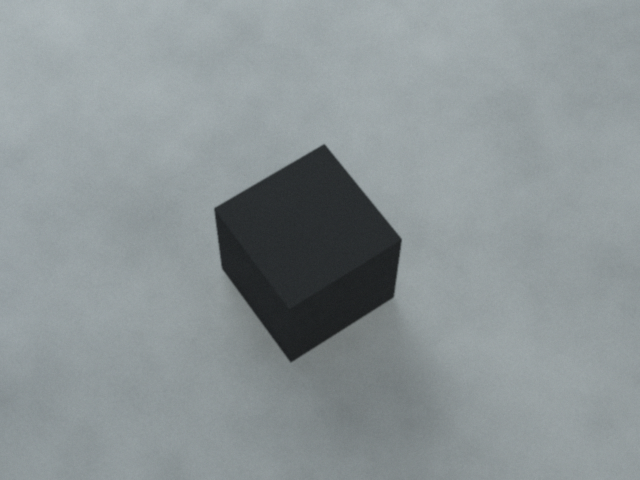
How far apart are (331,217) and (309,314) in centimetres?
3.5

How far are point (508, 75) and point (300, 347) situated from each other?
15.3 centimetres

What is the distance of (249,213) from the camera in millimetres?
454

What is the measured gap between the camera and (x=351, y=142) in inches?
20.63

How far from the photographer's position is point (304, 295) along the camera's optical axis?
44.0 centimetres

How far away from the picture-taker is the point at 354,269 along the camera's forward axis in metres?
0.445

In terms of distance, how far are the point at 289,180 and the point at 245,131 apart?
2.82 inches

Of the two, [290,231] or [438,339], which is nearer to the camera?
[290,231]

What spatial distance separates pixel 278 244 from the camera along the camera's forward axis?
17.67 inches

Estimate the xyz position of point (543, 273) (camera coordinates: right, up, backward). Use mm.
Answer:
(85, -13, -497)

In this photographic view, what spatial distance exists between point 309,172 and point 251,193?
2.2 cm

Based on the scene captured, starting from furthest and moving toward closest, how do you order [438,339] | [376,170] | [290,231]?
[376,170] → [438,339] → [290,231]

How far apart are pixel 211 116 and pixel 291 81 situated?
37mm

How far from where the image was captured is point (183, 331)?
0.485m

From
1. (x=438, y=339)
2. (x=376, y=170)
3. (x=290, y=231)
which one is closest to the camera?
(x=290, y=231)

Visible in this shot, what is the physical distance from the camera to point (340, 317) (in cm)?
47.4

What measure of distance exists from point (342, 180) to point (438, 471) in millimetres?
108

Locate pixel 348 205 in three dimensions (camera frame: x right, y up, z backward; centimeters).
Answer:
(1.0, 1.2, -45.6)

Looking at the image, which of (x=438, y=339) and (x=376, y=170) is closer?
(x=438, y=339)

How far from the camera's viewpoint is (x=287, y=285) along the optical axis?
0.442 meters

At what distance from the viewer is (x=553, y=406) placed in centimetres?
47.2

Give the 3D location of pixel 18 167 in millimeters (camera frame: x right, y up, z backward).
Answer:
(-120, 29, -517)
